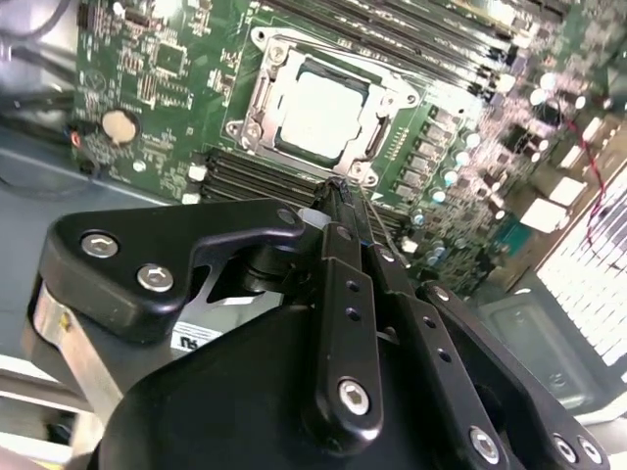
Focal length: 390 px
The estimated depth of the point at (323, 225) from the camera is 13.2 centimetres.
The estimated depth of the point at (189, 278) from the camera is 7.8 centimetres.
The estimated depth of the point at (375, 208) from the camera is 26.9 centimetres.
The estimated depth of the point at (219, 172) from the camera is 25.6 centimetres.
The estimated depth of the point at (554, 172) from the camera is 23.8 centimetres.
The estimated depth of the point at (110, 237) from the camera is 7.8 centimetres.
